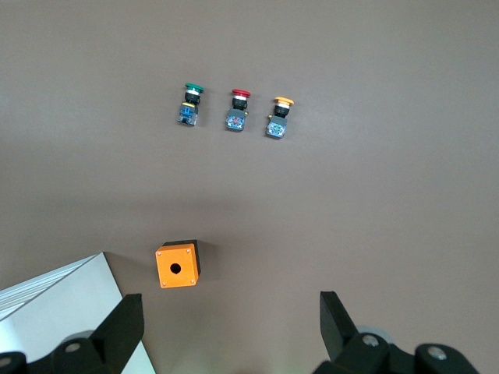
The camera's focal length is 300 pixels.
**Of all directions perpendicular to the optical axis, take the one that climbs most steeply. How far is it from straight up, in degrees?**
83°.

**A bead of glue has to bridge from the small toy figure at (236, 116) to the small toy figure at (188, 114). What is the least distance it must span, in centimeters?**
5.8 cm.

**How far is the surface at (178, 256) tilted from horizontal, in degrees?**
1°.

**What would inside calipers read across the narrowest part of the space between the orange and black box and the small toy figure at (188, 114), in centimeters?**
24.1 cm.

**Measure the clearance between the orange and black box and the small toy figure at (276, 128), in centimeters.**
26.5 cm.

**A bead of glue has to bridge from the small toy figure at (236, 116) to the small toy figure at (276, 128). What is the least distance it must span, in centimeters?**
4.4 cm.

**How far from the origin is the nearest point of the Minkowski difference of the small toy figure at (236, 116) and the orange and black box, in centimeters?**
24.4 cm.

